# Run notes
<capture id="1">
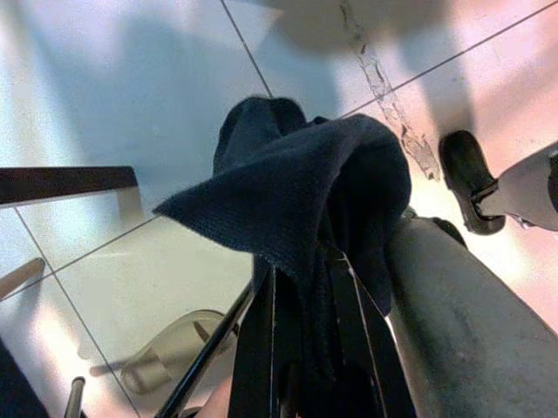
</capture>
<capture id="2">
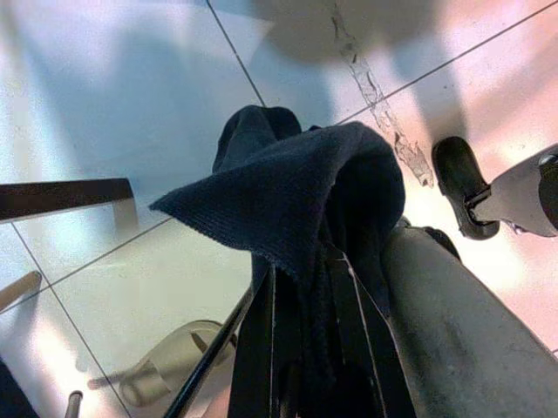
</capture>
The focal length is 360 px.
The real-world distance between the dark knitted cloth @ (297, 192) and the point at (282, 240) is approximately 1.2 cm.
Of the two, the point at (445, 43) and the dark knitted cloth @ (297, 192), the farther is the point at (445, 43).
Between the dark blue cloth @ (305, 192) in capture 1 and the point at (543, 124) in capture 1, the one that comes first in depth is the dark blue cloth @ (305, 192) in capture 1.
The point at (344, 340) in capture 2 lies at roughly 6.8 cm from the camera.
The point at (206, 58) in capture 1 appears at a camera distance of 65.3 cm.
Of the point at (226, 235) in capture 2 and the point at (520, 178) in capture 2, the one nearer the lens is the point at (226, 235) in capture 2.
